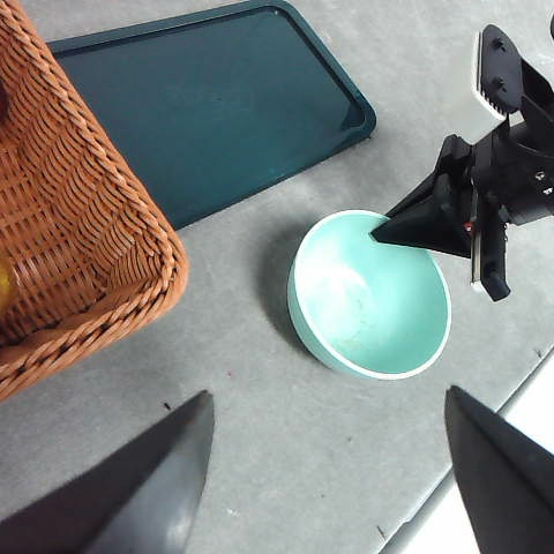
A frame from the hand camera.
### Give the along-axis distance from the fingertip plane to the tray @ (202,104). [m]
Roughly 0.331 meters.

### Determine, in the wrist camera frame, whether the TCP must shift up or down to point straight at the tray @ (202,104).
Up.

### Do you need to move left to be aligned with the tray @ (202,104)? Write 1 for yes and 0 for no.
1

